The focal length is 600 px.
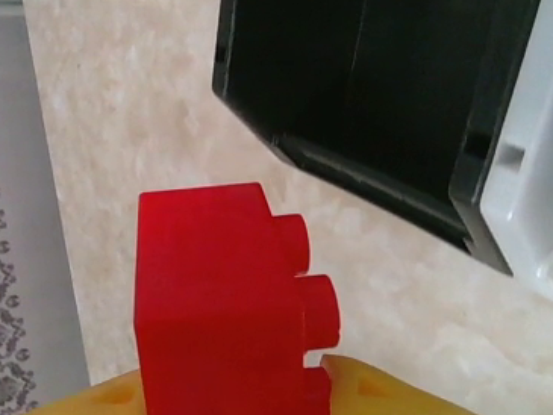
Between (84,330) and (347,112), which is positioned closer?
(347,112)

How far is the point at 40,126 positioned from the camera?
64.2 centimetres

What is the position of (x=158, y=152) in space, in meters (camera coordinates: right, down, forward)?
(-0.087, -0.041, 0.430)

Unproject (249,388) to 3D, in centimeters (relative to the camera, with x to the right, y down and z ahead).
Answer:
(-0.3, 2.2, 7.2)

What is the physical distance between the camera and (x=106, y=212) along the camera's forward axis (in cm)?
51.1

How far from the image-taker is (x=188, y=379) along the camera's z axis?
7.0cm

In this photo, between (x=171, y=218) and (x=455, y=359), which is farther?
(x=455, y=359)

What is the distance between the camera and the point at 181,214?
3.40 inches

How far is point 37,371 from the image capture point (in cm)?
64.2

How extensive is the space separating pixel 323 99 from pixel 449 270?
9.5 centimetres

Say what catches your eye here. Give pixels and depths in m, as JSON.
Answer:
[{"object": "red lego", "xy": [223, 347], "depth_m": 0.069}]

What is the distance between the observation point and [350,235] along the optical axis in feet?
1.03

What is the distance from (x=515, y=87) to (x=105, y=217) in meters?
0.42

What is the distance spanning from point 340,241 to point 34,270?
44.0 cm

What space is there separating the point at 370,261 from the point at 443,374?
0.203 ft

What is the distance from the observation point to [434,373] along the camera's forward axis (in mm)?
293

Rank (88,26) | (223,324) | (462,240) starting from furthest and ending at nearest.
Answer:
(88,26) → (462,240) → (223,324)

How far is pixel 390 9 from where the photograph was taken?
0.26m
